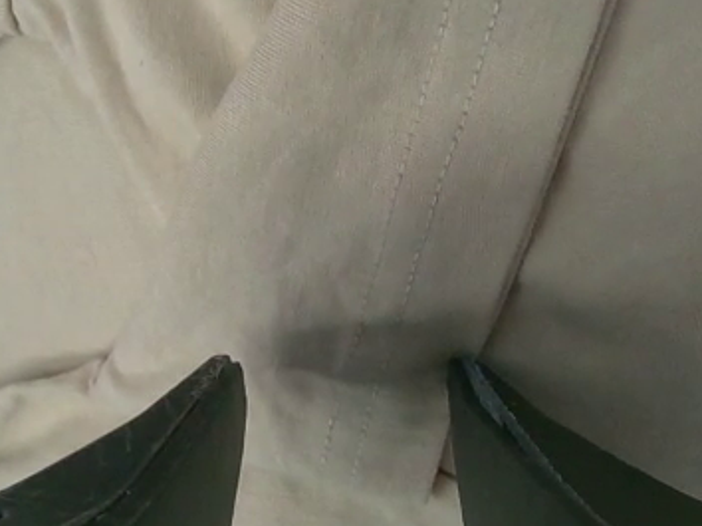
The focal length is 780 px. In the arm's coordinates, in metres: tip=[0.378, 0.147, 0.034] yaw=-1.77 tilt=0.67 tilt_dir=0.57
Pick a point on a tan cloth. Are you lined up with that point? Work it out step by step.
Tan cloth: at (350, 90)
Going straight down, the gripper lands at: (365, 354)
Error right in the image ≈ -0.006 m
Error up in the image ≈ 0.051 m
Image right, in the arm's axes = (cos(yaw), sin(yaw)) = (cos(-1.77), sin(-1.77)) = (-0.198, -0.980)
Image up, in the arm's axes = (-sin(yaw), cos(yaw)) = (0.980, -0.198)
Move = error right × image right + error up × image up = -0.006 × (-0.198, -0.980) + 0.051 × (0.980, -0.198) = (0.051, -0.004) m
Target = tip + move = (0.378, 0.147) + (0.051, -0.004) = (0.429, 0.143) m
Length of the move = √(0.051² + (-0.004)²) = 0.051 m
Lined up (within 0.02 m)? 0.051 ≥ 0.02, so no
